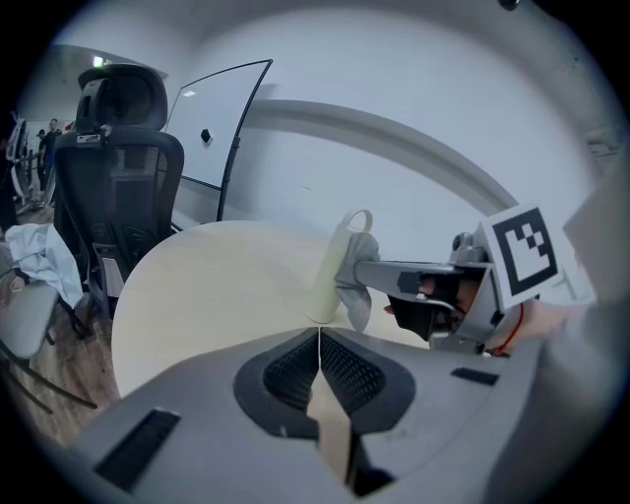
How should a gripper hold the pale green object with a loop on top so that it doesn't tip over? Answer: Grip it gently but firmly around the middle of its body and keep it upright.
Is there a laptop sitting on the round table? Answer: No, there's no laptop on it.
Quick one: the spot at (178, 260) nearer the lens than the spot at (392, 316)? Return a boolean. Answer: true
What distance is the cloth at (354, 288) from the camera at? In cm, please. Answer: 18 centimeters
The container at (330, 277) or the whiteboard at (212, 129), farther from camera? Answer: the whiteboard
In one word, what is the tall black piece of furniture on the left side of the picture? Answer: Chair
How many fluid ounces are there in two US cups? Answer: Two US cups hold 16 US fluid ounces.
